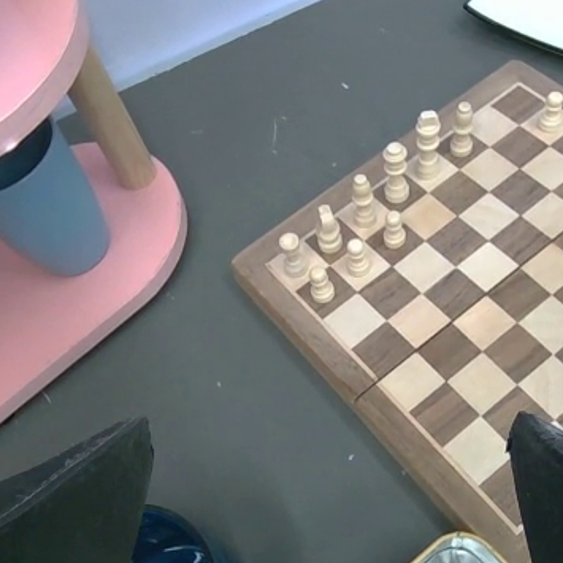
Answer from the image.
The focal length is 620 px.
Question: Tell me: which way should the gripper move sideways to line up with the board at pixel (x=503, y=311), left or right?
Answer: right

Question: Camera directions only: what left/right, up/down and forward/back move takes the pale cream chessmen at pixel (x=327, y=237) to the board at pixel (x=503, y=311)? Answer in centimetres. Use signs: + is right and down and forward.
Answer: 11.3, 5.2, -2.3

